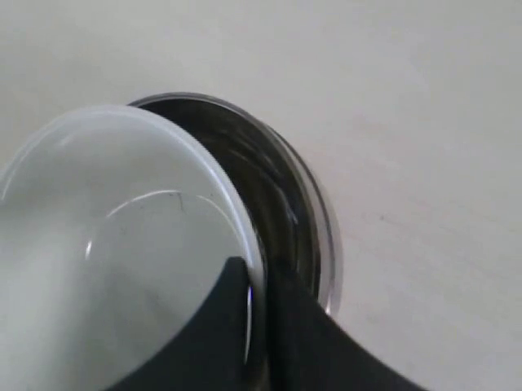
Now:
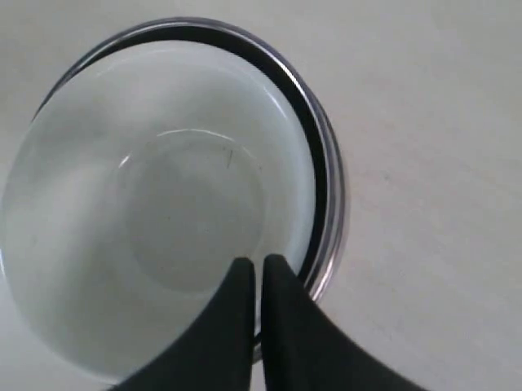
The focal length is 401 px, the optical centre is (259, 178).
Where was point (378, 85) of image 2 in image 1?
[366, 128]
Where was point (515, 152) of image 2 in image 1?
[506, 187]
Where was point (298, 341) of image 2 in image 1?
on the gripper
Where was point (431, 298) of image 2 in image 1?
[436, 341]
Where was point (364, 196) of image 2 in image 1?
[361, 239]
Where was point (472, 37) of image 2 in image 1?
[453, 76]
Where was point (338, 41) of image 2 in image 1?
[324, 89]
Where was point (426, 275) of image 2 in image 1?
[429, 317]
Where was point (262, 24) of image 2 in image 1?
[252, 77]
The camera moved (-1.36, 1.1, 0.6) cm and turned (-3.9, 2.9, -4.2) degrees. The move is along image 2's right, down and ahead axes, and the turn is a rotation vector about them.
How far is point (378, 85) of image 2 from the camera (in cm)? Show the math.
In image 1: (366, 128)
Lens distortion: small
Corrected for the turn = (366, 128) rotated by (3.9, -2.9, 4.2) degrees = (350, 108)
Parallax in x = 350 - 378 = -28 px
Pixels from centre = 350 - 259 = 91 px
Depth = (focal length * move right - pixels from centre * move ahead) / parallax = (401 * (-1.36) - 91 * 0.6) / (-28) = (-545.36 - 54.6) / (-28) = -599.96 / (-28) = 21.4 cm
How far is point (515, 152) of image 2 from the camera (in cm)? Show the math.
In image 1: (506, 187)
Lens distortion: small
Corrected for the turn = (506, 187) rotated by (3.9, -2.9, 4.2) degrees = (478, 177)
Parallax in x = 478 - 515 = -37 px
Pixels from centre = 478 - 259 = 219 px
Depth = (focal length * move right - pixels from centre * move ahead) / parallax = (401 * (-1.36) - 219 * 0.6) / (-37) = (-545.36 - 131.4) / (-37) = -676.76 / (-37) = 18.3 cm
